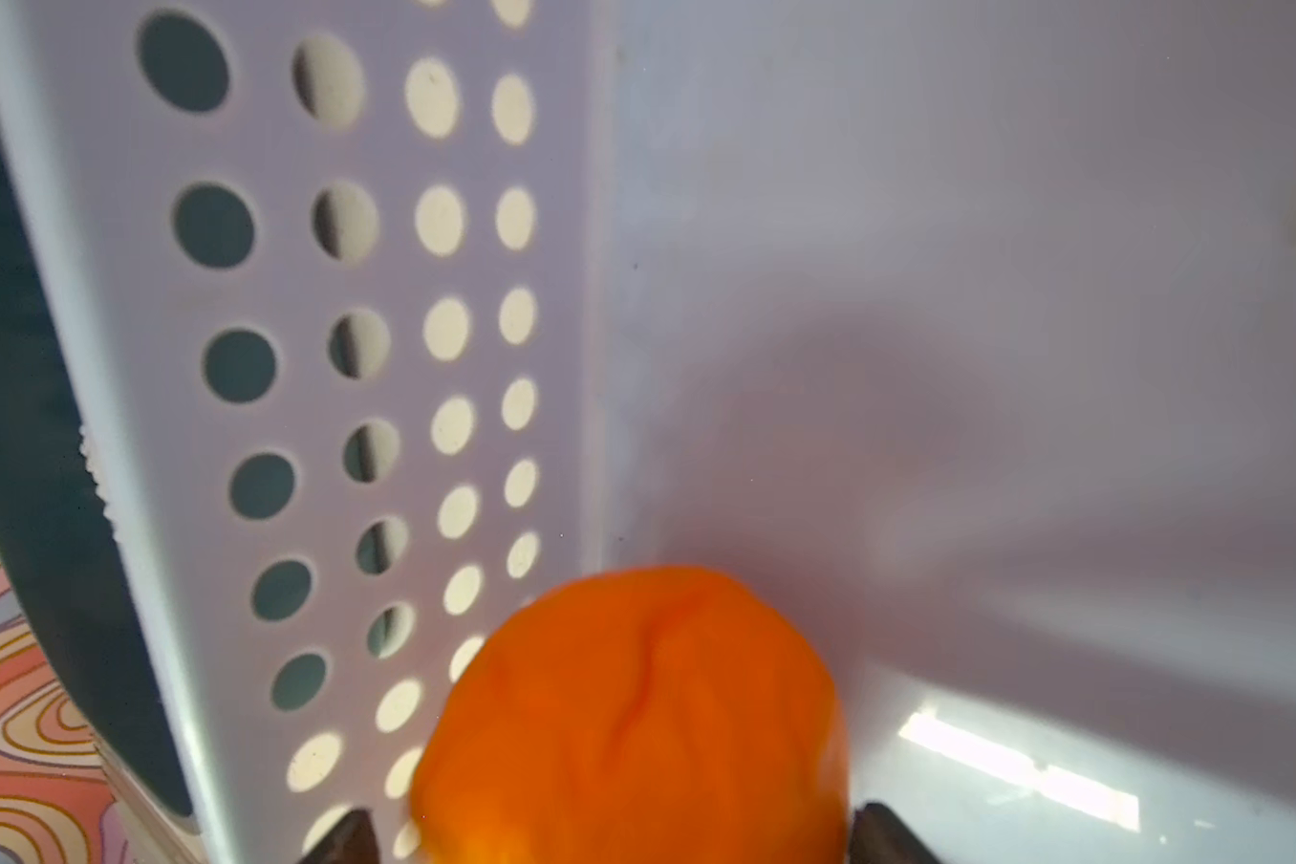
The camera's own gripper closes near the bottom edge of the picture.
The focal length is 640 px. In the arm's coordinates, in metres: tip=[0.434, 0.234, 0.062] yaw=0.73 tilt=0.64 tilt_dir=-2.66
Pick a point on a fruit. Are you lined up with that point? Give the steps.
Fruit: pixel (628, 799)
Where the gripper would land if lowered straight down: (624, 842)
Offset right in the image ≈ 0.007 m
Offset up in the image ≈ 0.019 m
Image right, in the arm's axes = (cos(yaw), sin(yaw)) = (cos(0.73), sin(0.73)) = (0.745, 0.667)
Image up, in the arm's axes = (-sin(yaw), cos(yaw)) = (-0.667, 0.745)
Move = offset right × image right + offset up × image up = 0.007 × (0.745, 0.667) + 0.019 × (-0.667, 0.745) = (-0.007, 0.019) m
Target = tip + move = (0.434, 0.234) + (-0.007, 0.019) = (0.427, 0.253) m
Distance to move = √((-0.007)² + 0.019²) = 0.02025 m
Lined up (within 0.02 m)? 0.02025 ≥ 0.02, so no
